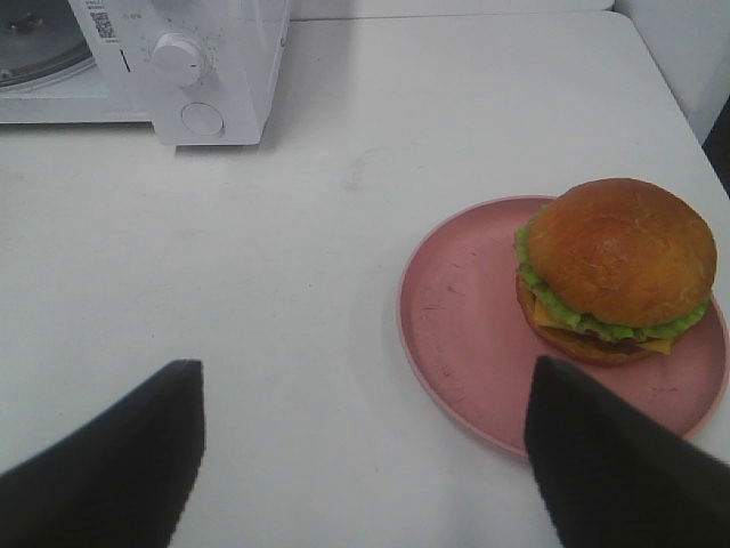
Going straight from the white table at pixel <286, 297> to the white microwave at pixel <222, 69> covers 0.190 metres.
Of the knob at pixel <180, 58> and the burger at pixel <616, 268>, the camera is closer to the burger.
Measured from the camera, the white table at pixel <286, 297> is 0.428 metres away.
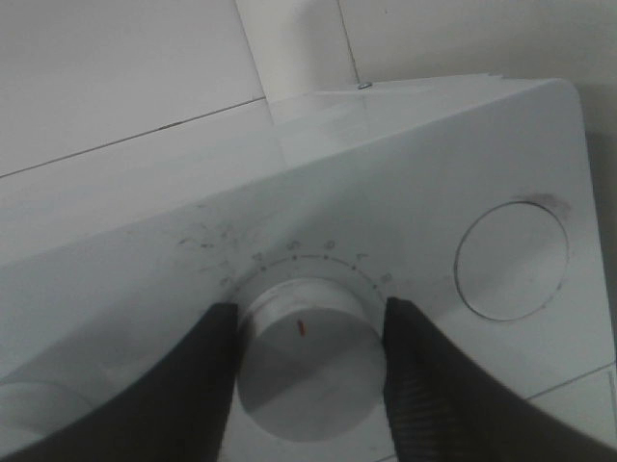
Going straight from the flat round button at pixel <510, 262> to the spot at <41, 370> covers 0.125 metres.
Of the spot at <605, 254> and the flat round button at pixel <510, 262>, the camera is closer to the flat round button at pixel <510, 262>.
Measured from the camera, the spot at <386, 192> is 0.124 metres away.
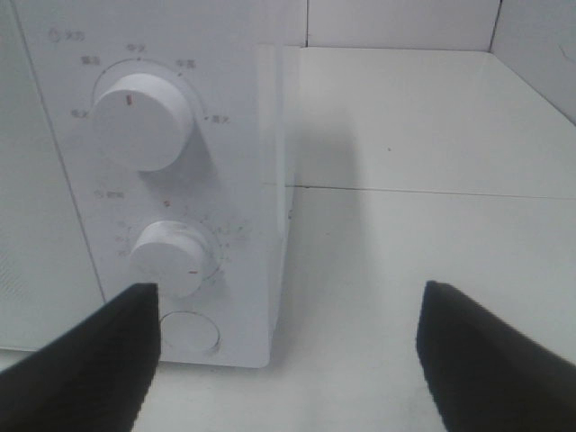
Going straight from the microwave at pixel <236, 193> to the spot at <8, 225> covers 0.121 metres.
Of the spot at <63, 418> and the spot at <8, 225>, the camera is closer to the spot at <63, 418>.
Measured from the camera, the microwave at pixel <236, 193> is 0.210 metres away.
